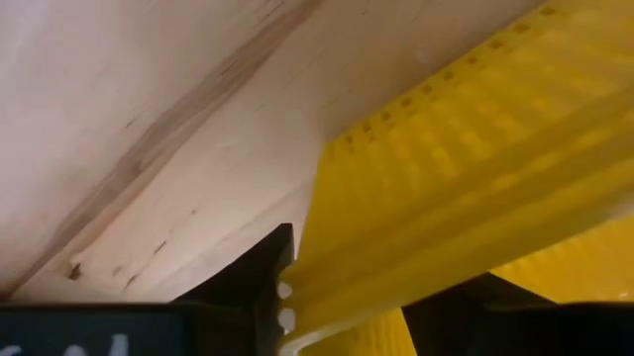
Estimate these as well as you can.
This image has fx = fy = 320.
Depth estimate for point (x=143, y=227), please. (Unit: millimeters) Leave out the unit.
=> 137
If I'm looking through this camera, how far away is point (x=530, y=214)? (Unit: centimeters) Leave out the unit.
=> 5.1
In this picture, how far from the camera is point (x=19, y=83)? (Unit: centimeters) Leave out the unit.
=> 9.3
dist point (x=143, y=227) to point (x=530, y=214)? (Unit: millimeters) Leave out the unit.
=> 139
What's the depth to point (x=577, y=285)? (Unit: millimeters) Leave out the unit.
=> 138
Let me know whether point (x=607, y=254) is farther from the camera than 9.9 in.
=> No
